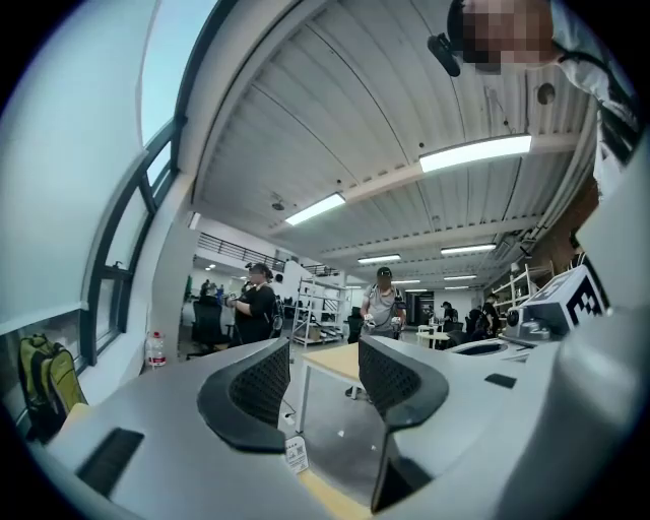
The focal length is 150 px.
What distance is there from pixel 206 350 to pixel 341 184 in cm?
328.4

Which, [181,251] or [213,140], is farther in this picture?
[181,251]

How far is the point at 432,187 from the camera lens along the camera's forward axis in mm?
1811

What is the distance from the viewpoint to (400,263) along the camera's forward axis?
486.3 cm

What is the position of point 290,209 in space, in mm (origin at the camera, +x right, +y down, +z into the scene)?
(-623, -1050, 2862)

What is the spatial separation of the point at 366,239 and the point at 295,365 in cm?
315.0

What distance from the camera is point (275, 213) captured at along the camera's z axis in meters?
3.05

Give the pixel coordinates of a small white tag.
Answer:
(296, 454)

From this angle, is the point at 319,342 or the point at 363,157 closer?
the point at 363,157

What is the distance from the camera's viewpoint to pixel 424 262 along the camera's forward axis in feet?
14.53

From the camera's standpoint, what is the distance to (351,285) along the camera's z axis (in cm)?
540.8

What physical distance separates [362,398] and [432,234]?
3307mm

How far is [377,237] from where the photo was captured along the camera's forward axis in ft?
11.50

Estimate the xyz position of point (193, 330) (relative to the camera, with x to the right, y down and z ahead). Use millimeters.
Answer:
(-1903, 985, 1762)

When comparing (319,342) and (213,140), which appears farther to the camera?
(319,342)

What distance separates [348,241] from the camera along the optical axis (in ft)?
12.95

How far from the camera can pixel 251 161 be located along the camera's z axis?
1.79m

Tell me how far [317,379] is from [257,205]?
3.26m
